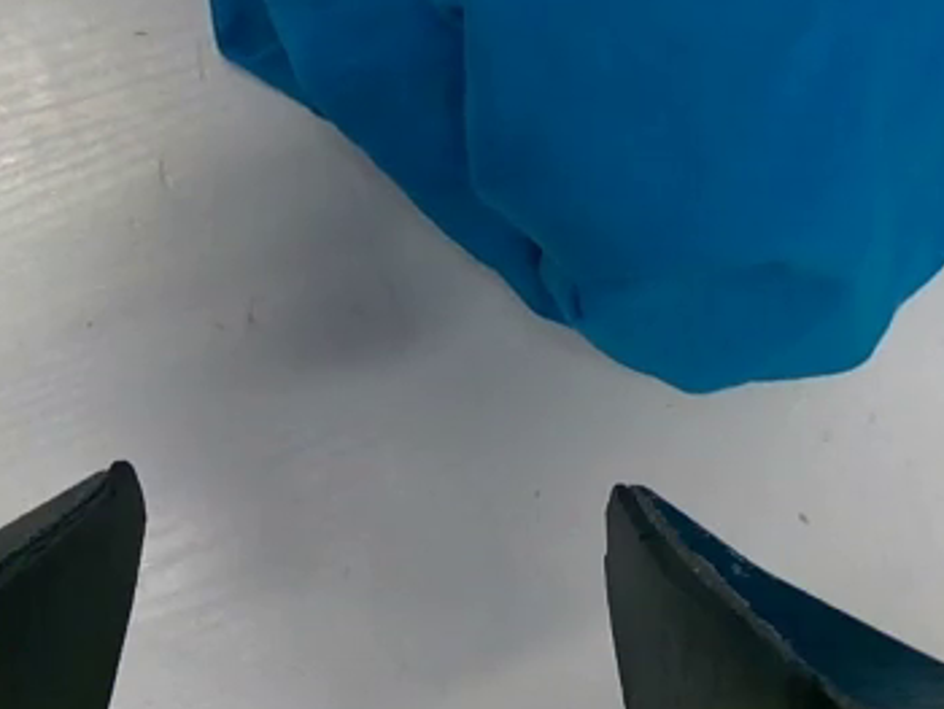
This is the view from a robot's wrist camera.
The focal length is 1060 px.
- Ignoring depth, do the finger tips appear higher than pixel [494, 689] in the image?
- Yes.
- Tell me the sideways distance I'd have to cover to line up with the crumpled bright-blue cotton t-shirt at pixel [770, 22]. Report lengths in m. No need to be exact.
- Right: 0.07 metres.
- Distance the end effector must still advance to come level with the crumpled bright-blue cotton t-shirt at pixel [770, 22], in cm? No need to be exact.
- 10 centimetres.
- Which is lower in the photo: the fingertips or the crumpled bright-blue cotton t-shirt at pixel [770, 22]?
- The fingertips.
